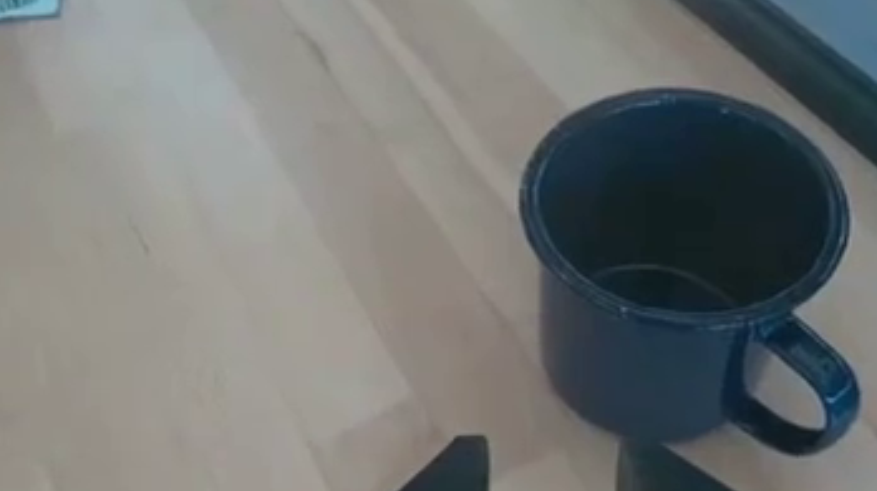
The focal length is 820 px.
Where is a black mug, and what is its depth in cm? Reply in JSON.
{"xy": [689, 260], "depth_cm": 33.6}
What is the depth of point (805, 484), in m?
0.301
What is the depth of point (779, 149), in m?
0.278
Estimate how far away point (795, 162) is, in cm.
27.4
